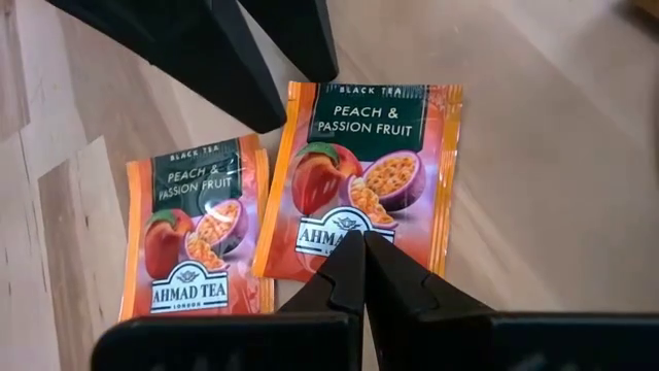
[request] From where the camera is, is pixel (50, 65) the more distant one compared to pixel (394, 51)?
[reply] Yep.
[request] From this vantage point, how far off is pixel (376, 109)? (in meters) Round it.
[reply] ~0.12 m.
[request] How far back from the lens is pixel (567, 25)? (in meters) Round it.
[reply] ~0.11 m.
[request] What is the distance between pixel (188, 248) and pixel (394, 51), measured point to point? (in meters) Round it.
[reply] ~0.11 m.
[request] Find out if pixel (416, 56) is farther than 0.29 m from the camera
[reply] Nope.
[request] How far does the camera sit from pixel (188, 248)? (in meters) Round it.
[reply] ~0.12 m.
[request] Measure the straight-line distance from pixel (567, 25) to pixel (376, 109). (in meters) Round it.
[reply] ~0.07 m.
